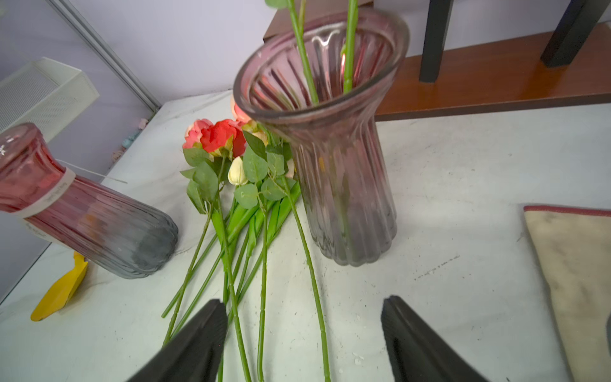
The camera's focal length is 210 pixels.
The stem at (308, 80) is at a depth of 15.2 centimeters.
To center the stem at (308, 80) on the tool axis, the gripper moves 0.3 centimeters to the right and 8.3 centimeters up.
